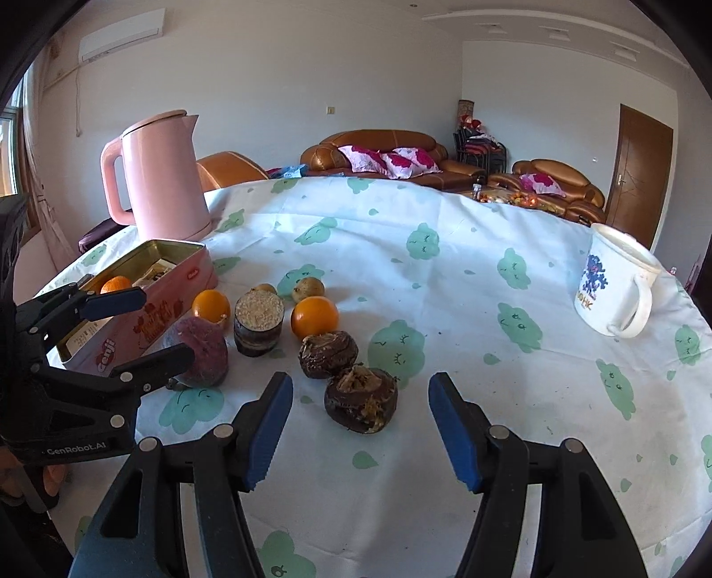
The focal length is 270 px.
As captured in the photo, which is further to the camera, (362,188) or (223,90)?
(223,90)

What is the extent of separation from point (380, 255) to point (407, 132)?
3.289 m

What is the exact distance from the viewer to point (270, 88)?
184.6 centimetres

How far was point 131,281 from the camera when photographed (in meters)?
0.280

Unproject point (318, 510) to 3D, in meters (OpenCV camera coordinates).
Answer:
(-0.021, 0.103, 0.109)

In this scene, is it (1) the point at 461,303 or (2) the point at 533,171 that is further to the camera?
(2) the point at 533,171

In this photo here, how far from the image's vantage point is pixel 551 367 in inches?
6.92

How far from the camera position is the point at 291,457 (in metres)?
0.133

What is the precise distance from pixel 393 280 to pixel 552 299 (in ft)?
0.611

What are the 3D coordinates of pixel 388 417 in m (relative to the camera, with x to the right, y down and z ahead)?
(0.016, 0.061, 0.140)

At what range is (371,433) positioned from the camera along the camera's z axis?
14.3 centimetres

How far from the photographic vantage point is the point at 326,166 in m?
2.237

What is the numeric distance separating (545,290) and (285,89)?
110.57 inches

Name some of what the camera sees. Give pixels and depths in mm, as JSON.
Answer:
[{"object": "counter", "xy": [445, 275], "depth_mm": 283}, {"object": "dark brown husked fruit", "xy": [362, 400], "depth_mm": 140}]

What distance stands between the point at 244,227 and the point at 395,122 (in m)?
3.364

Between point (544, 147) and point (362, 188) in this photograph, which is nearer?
point (362, 188)

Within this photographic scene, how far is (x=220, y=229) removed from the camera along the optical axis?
0.412 metres

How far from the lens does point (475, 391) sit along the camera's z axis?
0.166m
